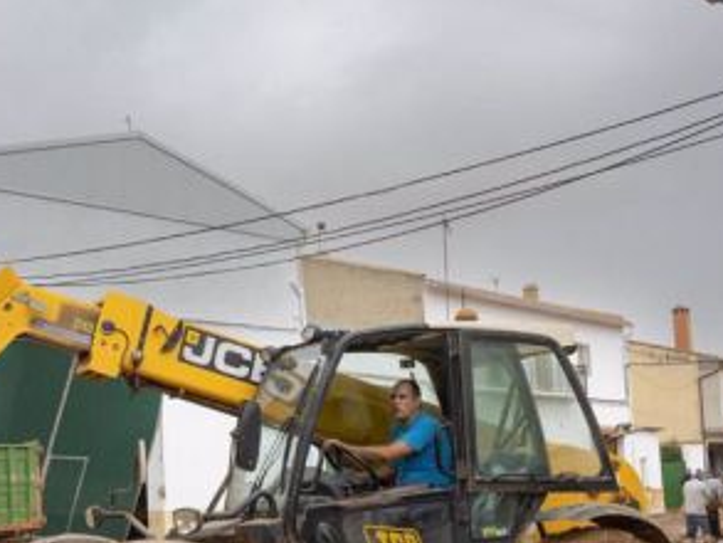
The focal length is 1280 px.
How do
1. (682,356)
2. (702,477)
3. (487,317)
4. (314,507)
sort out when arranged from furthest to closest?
(682,356)
(487,317)
(702,477)
(314,507)

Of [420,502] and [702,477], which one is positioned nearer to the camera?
[420,502]

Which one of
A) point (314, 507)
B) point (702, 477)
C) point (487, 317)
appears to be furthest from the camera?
point (487, 317)

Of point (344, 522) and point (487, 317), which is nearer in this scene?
point (344, 522)

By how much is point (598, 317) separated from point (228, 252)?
17847 millimetres

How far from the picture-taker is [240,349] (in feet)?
24.4

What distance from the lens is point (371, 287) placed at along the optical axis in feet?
111

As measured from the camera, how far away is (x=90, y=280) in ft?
86.4

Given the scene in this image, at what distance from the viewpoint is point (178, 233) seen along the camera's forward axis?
28410mm

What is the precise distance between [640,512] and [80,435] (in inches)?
697

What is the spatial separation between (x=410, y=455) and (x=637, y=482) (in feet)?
7.16

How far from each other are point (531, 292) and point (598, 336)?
527 cm

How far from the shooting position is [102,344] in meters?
6.98

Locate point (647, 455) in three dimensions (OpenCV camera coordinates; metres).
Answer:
(9.70, 6.37, 45.86)

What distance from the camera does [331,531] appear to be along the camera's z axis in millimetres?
6573

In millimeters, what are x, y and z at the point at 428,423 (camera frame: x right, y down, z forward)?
(355, 828, 7083)

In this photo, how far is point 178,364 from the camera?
7.21 m

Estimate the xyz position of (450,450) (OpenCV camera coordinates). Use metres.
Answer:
(0.48, 0.98, 7.10)

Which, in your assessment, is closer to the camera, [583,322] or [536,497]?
[536,497]

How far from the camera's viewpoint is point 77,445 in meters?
24.0

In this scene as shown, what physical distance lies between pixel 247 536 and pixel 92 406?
1846cm

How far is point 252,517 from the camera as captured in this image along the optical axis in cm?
672

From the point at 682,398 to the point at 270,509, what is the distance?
153 ft
